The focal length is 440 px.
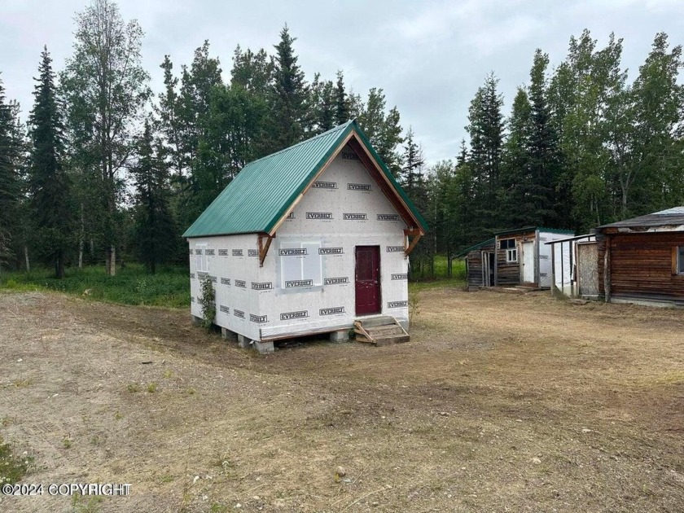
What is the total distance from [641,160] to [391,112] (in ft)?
65.7

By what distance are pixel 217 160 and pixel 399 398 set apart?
32.0m

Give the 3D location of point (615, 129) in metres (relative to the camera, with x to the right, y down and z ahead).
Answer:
(18.49, -8.62, 29.91)

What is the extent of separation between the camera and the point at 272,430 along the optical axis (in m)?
5.75

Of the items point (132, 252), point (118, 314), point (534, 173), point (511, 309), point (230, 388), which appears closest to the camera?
point (230, 388)

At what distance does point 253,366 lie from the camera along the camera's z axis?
1003 cm

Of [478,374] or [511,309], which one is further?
[511,309]

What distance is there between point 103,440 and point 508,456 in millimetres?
4863

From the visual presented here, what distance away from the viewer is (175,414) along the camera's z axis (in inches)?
251

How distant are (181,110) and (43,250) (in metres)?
19.6

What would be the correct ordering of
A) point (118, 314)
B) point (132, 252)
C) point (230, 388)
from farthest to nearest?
point (132, 252), point (118, 314), point (230, 388)

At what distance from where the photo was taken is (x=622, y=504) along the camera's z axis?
13.1ft

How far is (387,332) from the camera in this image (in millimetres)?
12516

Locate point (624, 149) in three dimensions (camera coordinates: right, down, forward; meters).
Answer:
(19.91, -7.53, 31.09)

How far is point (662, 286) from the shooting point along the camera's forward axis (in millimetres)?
17797

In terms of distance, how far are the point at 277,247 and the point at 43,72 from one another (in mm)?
30312

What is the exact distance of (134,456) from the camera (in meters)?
5.04

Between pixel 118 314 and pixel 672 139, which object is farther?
pixel 672 139

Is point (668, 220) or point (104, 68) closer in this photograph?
point (668, 220)

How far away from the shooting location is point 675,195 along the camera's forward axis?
102 feet

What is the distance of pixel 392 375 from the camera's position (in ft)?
29.1

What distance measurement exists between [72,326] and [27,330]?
1.02m

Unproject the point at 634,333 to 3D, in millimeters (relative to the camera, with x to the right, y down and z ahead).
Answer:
(8918, 2344, 13461)
